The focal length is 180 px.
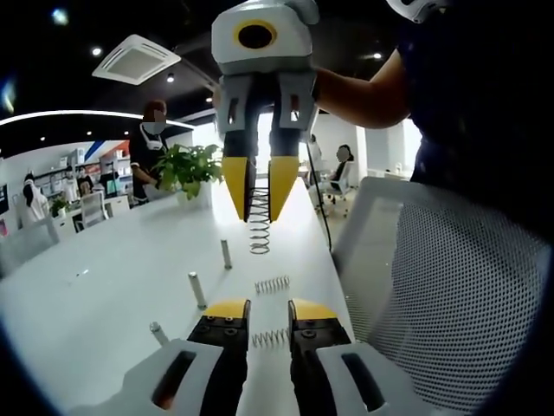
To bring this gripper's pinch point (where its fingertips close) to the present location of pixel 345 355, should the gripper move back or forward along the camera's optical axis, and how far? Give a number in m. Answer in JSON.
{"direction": "back", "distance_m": 0.068}

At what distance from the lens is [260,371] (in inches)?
5.10

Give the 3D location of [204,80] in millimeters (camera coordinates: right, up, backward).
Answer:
(-1439, 2827, -2884)

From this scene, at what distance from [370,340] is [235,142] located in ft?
0.855

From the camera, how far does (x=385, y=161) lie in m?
3.691

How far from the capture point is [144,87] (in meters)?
2.338

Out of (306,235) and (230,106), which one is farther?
(306,235)

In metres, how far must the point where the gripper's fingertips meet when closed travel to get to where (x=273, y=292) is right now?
0.150

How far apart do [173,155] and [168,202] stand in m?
0.509

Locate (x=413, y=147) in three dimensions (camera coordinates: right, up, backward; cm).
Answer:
(311.3, 149.3, -299.0)

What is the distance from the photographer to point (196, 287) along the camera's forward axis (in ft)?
0.675

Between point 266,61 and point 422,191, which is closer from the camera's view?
point 266,61

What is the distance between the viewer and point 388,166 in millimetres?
3714

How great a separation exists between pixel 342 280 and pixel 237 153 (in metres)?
0.272

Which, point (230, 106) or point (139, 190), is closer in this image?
point (230, 106)

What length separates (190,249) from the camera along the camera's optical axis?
41.0 cm

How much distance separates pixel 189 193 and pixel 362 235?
718 millimetres

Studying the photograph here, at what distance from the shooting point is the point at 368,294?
8.71 inches

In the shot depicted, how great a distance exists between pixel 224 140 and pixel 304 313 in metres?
0.128

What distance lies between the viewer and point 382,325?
0.553ft

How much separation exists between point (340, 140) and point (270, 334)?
4938 mm

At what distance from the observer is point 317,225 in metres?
0.512

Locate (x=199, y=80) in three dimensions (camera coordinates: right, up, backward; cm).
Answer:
(-154.5, 282.2, -284.4)

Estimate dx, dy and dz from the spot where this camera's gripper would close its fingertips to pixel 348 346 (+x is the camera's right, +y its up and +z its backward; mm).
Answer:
(25, 9, 64)

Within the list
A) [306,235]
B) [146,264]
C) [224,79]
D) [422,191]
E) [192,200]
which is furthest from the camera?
[192,200]

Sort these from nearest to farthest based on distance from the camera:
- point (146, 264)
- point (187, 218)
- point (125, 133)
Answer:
point (146, 264)
point (187, 218)
point (125, 133)

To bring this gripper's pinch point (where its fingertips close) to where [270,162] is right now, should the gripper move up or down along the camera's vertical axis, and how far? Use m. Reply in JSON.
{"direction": "up", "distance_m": 0.095}
